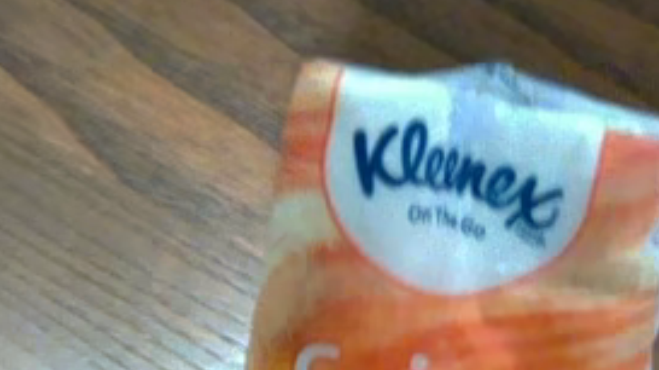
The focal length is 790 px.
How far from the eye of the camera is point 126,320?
0.461ft

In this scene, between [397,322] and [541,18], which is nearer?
[397,322]

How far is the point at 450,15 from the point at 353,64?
0.057 feet

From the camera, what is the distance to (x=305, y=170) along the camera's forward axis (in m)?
0.116

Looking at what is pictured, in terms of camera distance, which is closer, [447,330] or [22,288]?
[447,330]

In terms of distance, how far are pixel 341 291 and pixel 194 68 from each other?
5.3cm

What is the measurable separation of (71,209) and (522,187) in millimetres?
81

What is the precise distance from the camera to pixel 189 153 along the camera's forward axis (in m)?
0.137

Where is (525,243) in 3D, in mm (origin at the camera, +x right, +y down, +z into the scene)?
(26, 8, 106)

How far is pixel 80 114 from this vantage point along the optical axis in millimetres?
141

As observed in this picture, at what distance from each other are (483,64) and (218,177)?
49 mm

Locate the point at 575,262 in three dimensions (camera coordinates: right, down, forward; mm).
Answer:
(33, 10, 106)

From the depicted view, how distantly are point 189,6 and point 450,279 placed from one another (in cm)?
6.8

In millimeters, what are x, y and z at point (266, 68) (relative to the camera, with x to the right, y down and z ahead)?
(-11, -20, 134)

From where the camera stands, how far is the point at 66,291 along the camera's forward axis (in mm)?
143

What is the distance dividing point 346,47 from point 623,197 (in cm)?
5.0

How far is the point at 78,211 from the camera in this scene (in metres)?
0.141

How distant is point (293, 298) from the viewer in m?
0.107

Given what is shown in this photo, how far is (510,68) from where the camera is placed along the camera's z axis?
125 millimetres

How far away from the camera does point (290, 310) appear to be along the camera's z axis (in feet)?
0.350

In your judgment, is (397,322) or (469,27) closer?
(397,322)
